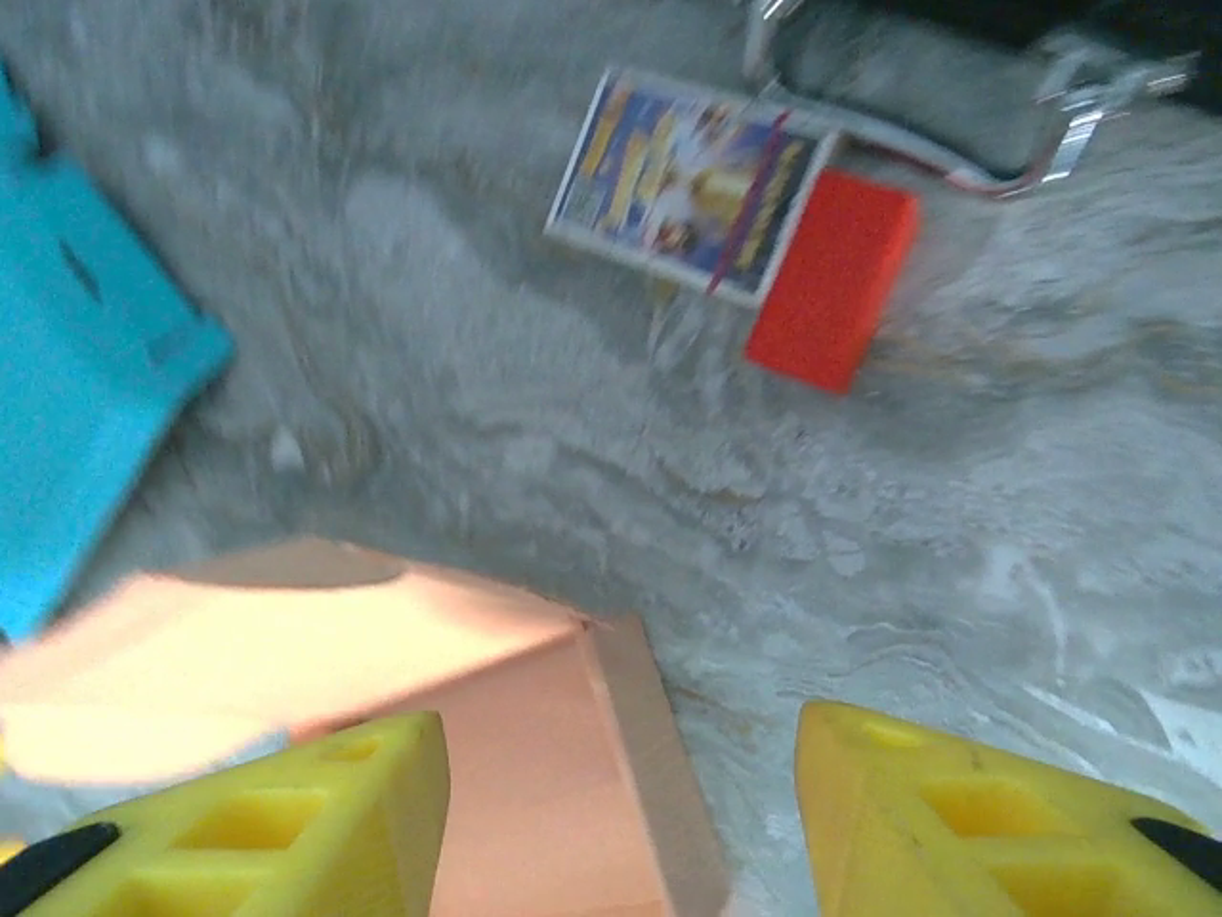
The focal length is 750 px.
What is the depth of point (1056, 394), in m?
0.219
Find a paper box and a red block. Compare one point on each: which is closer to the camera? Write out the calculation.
Paper box: at (579, 816), depth ≈ 28.6 cm
Red block: at (825, 304), depth ≈ 21.7 cm
Compare the depths: 21.7 < 28.6
Answer: red block
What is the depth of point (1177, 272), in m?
0.206
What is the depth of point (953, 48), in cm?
22.9
